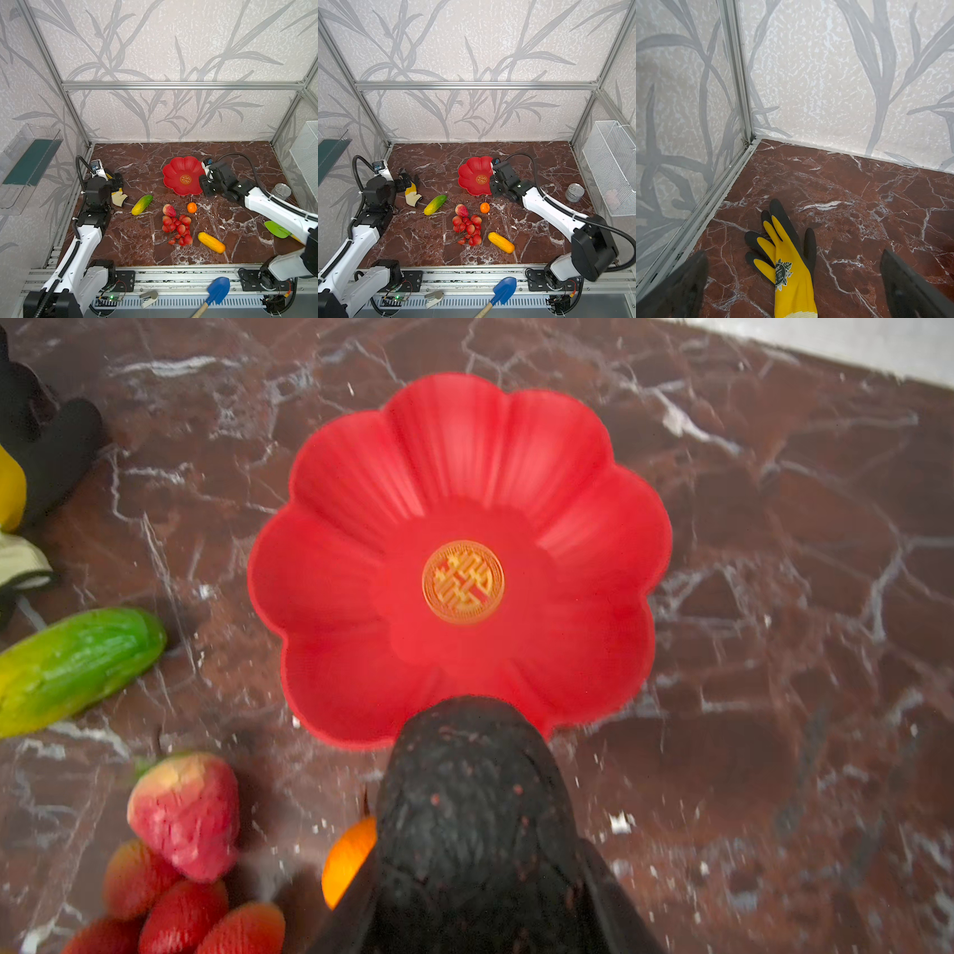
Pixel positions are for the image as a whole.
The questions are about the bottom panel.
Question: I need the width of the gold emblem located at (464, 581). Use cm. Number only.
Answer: 6.0

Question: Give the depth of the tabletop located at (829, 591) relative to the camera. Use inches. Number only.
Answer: 10.5

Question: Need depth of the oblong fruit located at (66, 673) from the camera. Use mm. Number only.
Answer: 238

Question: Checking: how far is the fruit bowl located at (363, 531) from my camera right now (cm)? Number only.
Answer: 28.0

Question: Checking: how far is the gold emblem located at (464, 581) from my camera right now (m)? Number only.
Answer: 0.279

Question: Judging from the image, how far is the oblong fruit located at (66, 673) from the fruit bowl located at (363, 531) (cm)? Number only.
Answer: 20.2

